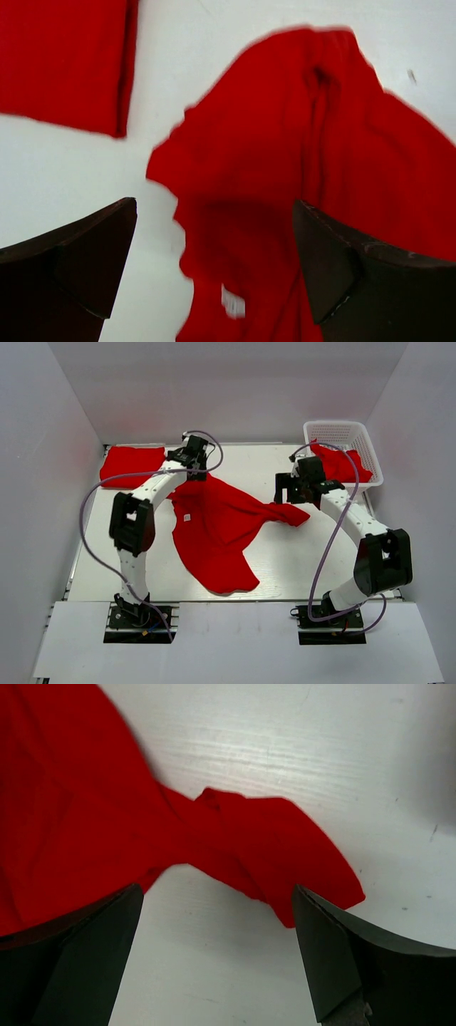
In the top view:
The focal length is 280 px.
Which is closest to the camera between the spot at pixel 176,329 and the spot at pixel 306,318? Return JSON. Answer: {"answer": "spot at pixel 306,318"}
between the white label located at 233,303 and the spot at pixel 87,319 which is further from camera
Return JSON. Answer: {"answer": "white label located at 233,303"}
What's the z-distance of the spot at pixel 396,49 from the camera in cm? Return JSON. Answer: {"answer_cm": 21.3}
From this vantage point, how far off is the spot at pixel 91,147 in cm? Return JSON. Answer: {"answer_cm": 28.9}
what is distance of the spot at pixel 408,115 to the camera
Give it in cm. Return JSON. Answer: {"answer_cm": 20.8}
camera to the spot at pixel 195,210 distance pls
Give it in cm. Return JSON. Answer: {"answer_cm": 25.2}
